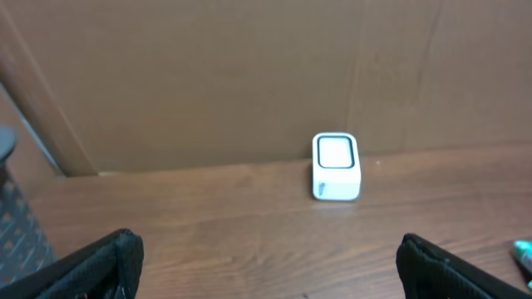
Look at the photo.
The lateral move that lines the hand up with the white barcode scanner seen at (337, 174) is 134 millimetres right.
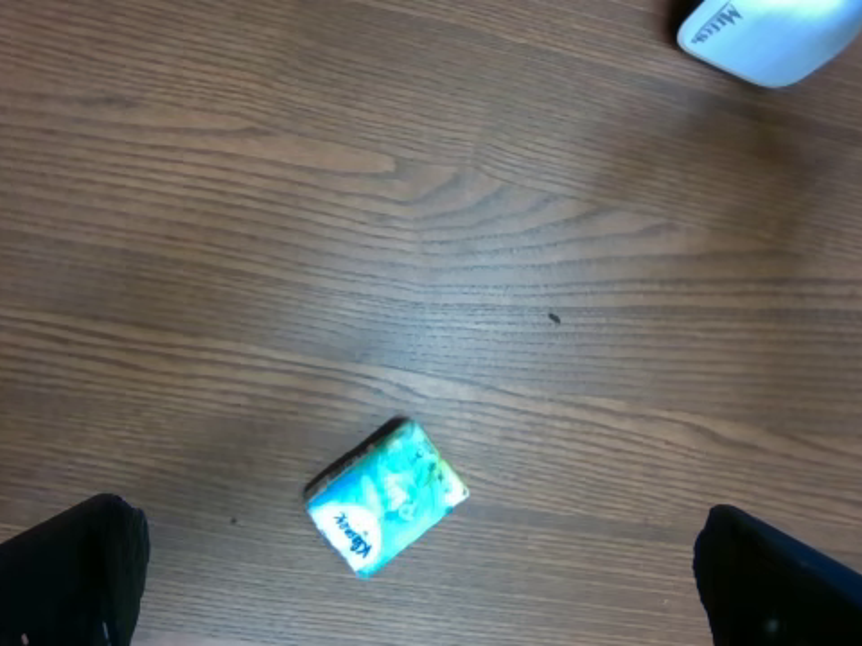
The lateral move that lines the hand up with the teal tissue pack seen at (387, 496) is 15 millimetres left.
